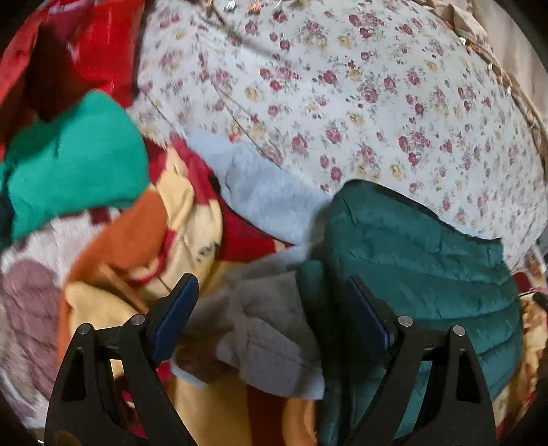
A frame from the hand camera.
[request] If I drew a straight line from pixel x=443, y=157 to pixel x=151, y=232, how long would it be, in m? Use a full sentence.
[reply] A straight line from pixel x=443, y=157 to pixel x=151, y=232 would be 0.472 meters long.
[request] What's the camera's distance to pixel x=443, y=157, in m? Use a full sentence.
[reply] The range from the camera to pixel x=443, y=157 is 0.286 meters.
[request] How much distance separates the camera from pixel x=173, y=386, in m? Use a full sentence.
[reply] From the viewpoint of this photo, pixel x=173, y=386 is 0.123 meters away.
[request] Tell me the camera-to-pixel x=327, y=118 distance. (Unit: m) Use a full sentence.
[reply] The range from the camera to pixel x=327, y=118 is 0.294 meters.
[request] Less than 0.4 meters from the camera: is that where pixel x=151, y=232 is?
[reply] Yes.
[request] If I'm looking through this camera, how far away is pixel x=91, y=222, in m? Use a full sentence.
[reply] Looking through the camera, pixel x=91, y=222 is about 0.145 meters away.
